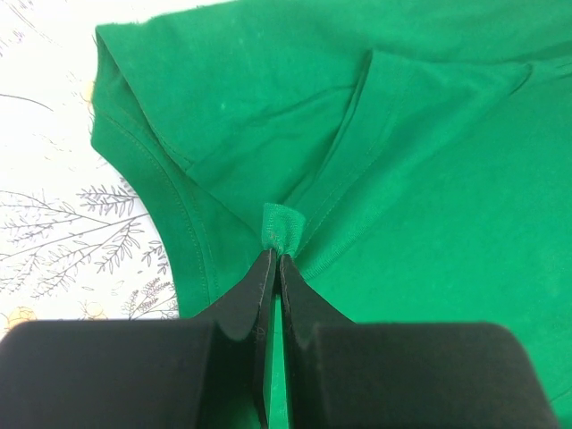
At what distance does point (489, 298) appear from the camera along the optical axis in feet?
0.791

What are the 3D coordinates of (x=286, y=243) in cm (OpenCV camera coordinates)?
(0.3, 1.2, 15.8)

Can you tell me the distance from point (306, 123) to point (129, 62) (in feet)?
0.333

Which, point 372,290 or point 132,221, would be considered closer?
point 132,221

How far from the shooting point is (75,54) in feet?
0.625

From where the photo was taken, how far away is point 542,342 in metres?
0.251

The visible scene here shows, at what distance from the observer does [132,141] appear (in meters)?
0.194

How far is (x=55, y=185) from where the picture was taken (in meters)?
0.202

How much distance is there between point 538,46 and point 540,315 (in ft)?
0.589

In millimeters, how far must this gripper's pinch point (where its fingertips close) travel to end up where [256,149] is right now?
79

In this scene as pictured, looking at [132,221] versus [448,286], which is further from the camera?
[448,286]

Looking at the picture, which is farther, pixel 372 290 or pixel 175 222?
pixel 372 290

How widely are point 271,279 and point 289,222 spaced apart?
0.054 m

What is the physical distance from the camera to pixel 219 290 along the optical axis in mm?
215

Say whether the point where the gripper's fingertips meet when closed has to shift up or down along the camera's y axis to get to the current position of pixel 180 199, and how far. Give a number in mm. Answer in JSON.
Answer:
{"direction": "up", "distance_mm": 28}

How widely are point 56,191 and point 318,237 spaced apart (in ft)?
0.513

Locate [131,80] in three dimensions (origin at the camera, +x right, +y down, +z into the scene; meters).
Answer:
(-0.079, -0.073, 0.186)

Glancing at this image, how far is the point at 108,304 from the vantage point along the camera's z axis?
0.217 m

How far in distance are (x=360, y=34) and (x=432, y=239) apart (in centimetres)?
13.4

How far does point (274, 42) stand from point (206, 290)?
0.148m

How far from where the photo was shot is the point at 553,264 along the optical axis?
241 mm

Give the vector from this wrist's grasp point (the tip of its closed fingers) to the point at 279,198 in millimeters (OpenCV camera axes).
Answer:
(2, -29, 60)

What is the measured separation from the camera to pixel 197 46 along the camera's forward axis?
0.190 m

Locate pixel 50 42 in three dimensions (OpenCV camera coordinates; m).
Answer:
(-0.124, -0.095, 0.189)

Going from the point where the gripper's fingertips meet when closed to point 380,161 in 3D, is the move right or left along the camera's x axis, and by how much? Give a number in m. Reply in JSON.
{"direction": "right", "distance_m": 0.062}
